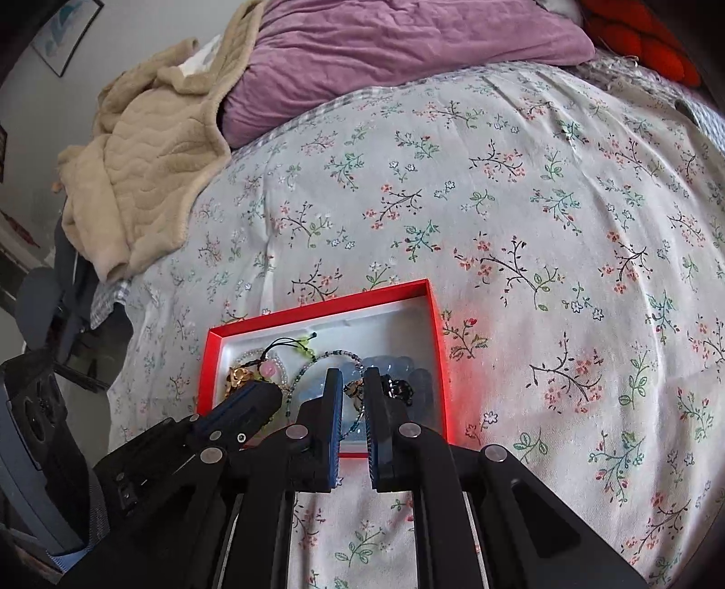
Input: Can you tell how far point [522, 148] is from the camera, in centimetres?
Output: 20.5
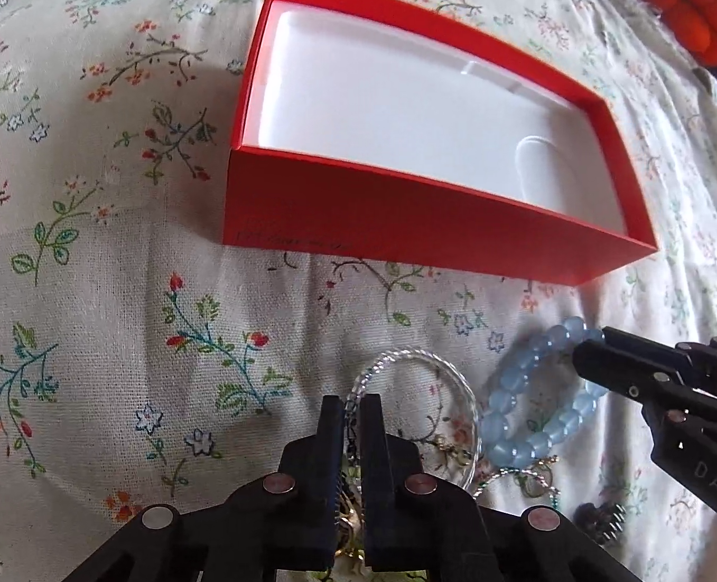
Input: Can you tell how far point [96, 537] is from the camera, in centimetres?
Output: 8.5
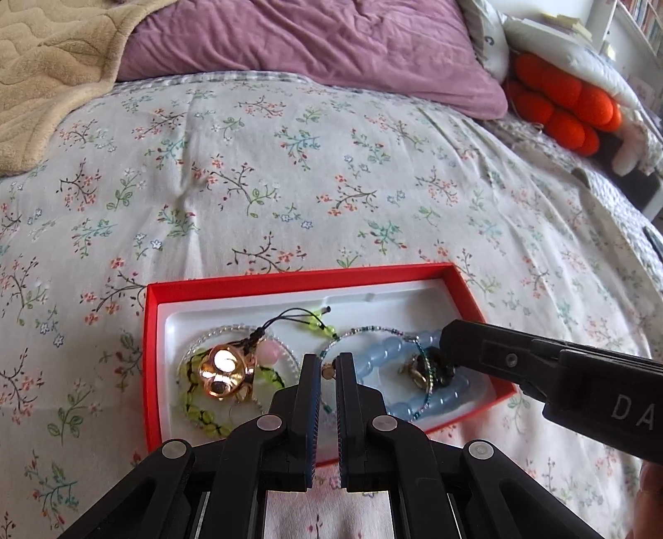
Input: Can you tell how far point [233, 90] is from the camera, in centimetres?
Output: 31.7
